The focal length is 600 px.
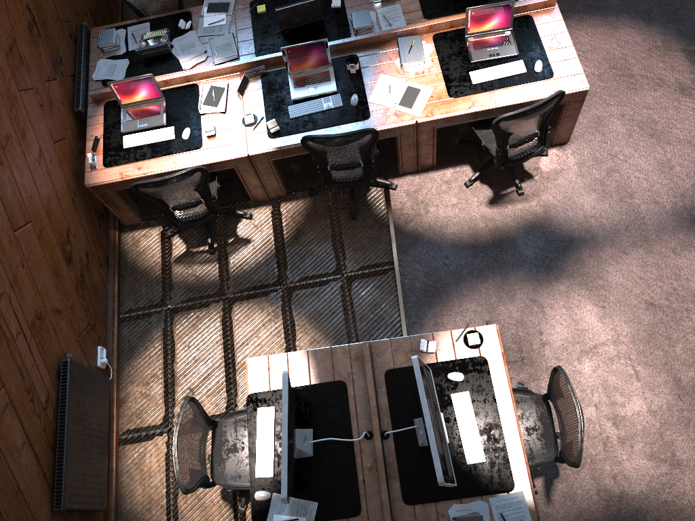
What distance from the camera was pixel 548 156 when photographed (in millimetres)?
5326

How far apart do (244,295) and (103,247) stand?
134cm

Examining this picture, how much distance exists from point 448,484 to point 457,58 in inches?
132

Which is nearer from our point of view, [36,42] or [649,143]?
[36,42]

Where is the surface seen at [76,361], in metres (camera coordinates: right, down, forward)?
(-2.03, 0.76, 4.50)

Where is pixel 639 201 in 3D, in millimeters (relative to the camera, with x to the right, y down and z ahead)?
(2454, -493, 5055)

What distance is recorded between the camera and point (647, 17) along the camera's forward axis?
579 centimetres

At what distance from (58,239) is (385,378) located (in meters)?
2.68

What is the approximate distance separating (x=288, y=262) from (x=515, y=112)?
7.31 ft

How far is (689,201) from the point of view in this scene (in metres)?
5.01

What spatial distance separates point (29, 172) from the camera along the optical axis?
171 inches

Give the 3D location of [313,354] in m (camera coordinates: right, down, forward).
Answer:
(-0.23, 0.64, 4.12)

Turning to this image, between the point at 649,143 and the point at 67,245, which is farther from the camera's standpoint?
the point at 649,143

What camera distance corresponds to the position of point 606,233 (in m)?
4.98

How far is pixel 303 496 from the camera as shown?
12.3ft

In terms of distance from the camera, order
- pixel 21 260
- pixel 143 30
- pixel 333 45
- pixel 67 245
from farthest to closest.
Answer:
pixel 143 30 > pixel 333 45 > pixel 67 245 > pixel 21 260

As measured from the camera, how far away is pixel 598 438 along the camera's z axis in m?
4.37

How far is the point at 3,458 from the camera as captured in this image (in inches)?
138

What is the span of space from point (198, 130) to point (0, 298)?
2024 mm

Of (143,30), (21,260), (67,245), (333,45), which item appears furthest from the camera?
(143,30)

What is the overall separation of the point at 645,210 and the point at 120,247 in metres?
4.59

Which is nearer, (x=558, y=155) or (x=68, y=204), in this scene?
(x=68, y=204)

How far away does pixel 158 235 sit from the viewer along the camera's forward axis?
5.50 meters
